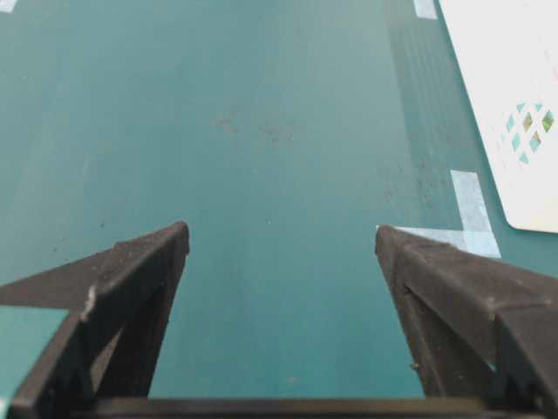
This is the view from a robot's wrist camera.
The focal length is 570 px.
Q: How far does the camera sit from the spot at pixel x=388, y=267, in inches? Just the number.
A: 5.8
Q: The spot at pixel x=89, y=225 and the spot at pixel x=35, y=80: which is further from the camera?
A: spot at pixel x=35, y=80
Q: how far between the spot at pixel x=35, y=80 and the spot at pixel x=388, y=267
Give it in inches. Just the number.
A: 11.3
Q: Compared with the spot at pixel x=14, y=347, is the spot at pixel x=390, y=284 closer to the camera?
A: No.
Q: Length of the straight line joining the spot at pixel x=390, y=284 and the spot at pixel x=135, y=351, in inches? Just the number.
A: 2.6
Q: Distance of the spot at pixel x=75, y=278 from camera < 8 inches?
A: Yes.
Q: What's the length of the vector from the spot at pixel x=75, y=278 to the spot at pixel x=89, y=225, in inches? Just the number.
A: 7.8
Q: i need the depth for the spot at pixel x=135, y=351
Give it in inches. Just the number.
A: 4.8
